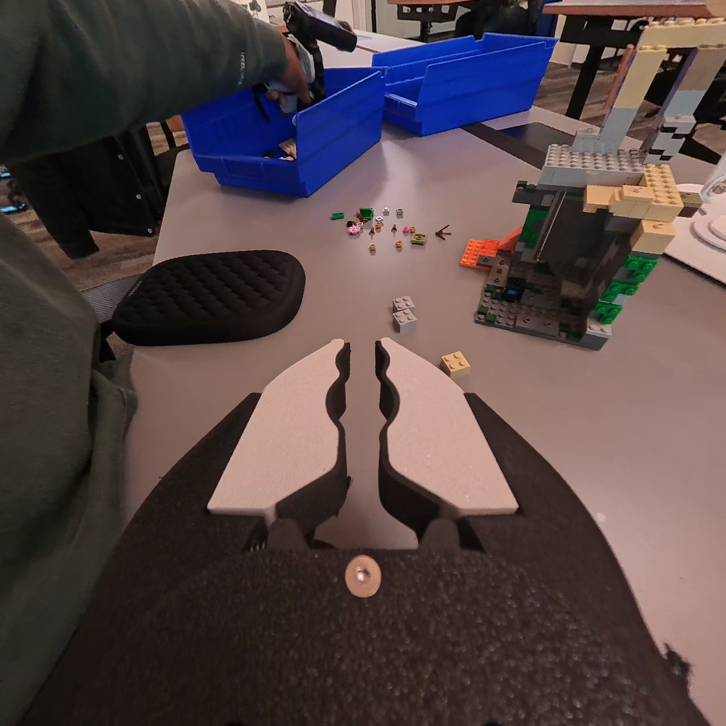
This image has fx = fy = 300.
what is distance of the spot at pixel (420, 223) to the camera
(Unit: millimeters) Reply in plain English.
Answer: It's 387 mm away.
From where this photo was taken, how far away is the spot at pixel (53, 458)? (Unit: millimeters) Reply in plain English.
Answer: 168 mm from the camera.
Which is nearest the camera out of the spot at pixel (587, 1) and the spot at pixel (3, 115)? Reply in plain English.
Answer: Going with the spot at pixel (3, 115).
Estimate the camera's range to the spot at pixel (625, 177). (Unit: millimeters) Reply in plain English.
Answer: It's roughly 219 mm from the lens.
